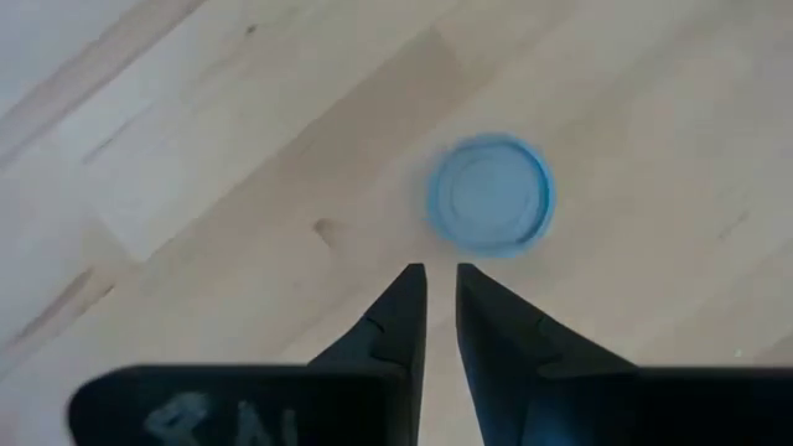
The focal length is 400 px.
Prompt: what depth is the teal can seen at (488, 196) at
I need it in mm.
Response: 221

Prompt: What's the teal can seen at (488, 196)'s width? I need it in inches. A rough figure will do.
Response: 3

